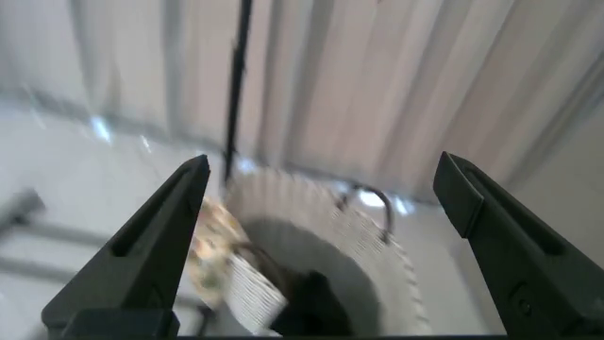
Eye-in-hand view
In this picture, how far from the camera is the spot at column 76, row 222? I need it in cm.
Roughly 105 centimeters.

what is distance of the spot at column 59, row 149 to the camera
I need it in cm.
Roughly 132 centimeters.

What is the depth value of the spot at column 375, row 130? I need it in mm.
Roughly 1416 millimeters.

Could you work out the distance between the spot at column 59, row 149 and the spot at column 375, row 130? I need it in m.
Roughly 1.40 meters.

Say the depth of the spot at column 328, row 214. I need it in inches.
Roughly 30 inches.

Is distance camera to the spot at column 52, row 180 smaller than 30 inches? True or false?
False.

